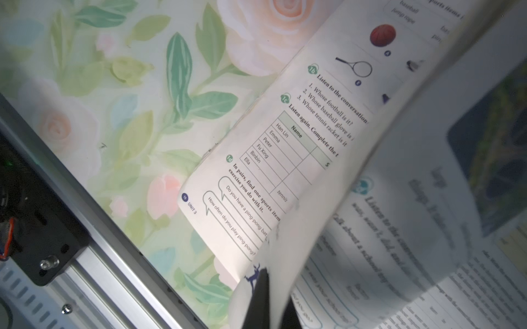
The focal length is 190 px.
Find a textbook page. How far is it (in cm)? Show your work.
Pixel: (376, 40)
Endpoints: (280, 75), (354, 139)
Size in the image = √((354 − 280)² + (139 − 75)²) = 98 px
True size ≈ 7.7 cm
Distance = focal length × true size / size in the image = 190 × 7.7 / 98 = 14.9 cm
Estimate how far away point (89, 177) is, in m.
0.17
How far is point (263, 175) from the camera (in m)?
0.16
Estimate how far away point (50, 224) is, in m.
0.17
